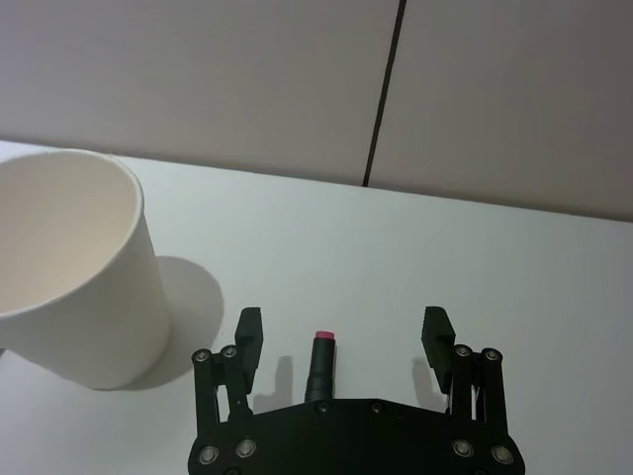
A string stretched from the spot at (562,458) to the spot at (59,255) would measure 11.7 inches.
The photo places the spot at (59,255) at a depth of 8.2 inches.
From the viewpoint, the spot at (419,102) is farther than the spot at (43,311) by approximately 5.6 inches.
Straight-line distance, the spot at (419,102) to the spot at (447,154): 2.1 inches.
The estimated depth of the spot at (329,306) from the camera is 10.4 inches.
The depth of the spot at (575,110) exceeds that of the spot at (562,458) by 2.0 inches.
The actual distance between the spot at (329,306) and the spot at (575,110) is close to 8.5 inches.
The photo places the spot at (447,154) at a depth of 12.1 inches.
